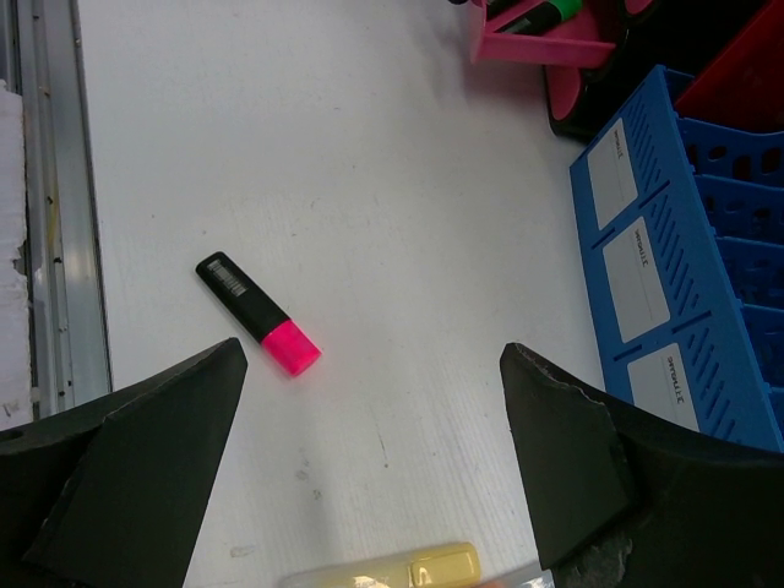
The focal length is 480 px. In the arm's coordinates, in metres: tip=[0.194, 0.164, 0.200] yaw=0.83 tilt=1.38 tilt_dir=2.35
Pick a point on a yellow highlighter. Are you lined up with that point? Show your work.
Yellow highlighter: pixel (450, 566)
Going straight down, the gripper lands at: (305, 456)
Offset right in the image ≈ 0.091 m
Offset up in the image ≈ -0.061 m
Image right, in the arm's axes = (cos(yaw), sin(yaw)) = (cos(0.83), sin(0.83)) = (0.675, 0.738)
Image up, in the arm's axes = (-sin(yaw), cos(yaw)) = (-0.738, 0.675)
Move = offset right × image right + offset up × image up = 0.091 × (0.675, 0.738) + (-0.061) × (-0.738, 0.675) = (0.106, 0.026) m
Target = tip + move = (0.194, 0.164) + (0.106, 0.026) = (0.300, 0.190) m
Length of the move = √(0.106² + 0.026²) = 0.109 m
Lined up (within 0.02 m)? 0.109 ≥ 0.02, so no
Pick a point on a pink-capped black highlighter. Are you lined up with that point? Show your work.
Pink-capped black highlighter: pixel (246, 300)
Going straight down, the gripper lands at: (305, 456)
Offset right in the image ≈ -0.051 m
Offset up in the image ≈ 0.097 m
Image right, in the arm's axes = (cos(yaw), sin(yaw)) = (cos(0.83), sin(0.83)) = (0.675, 0.738)
Image up, in the arm's axes = (-sin(yaw), cos(yaw)) = (-0.738, 0.675)
Move = offset right × image right + offset up × image up = -0.051 × (0.675, 0.738) + 0.097 × (-0.738, 0.675) = (-0.106, 0.028) m
Target = tip + move = (0.194, 0.164) + (-0.106, 0.028) = (0.088, 0.192) m
Length of the move = √((-0.106)² + 0.028²) = 0.110 m
Lined up (within 0.02 m)? 0.110 ≥ 0.02, so no
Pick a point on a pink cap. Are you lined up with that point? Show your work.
Pink cap: pixel (287, 343)
Going straight down, the gripper lands at: (305, 456)
Offset right in the image ≈ -0.020 m
Offset up in the image ≈ 0.070 m
Image right, in the arm's axes = (cos(yaw), sin(yaw)) = (cos(0.83), sin(0.83)) = (0.675, 0.738)
Image up, in the arm's axes = (-sin(yaw), cos(yaw)) = (-0.738, 0.675)
Move = offset right × image right + offset up × image up = -0.020 × (0.675, 0.738) + 0.070 × (-0.738, 0.675) = (-0.065, 0.032) m
Target = tip + move = (0.194, 0.164) + (-0.065, 0.032) = (0.129, 0.196) m
Length of the move = √((-0.065)² + 0.032²) = 0.072 m
Lined up (within 0.02 m)? 0.072 ≥ 0.02, so no
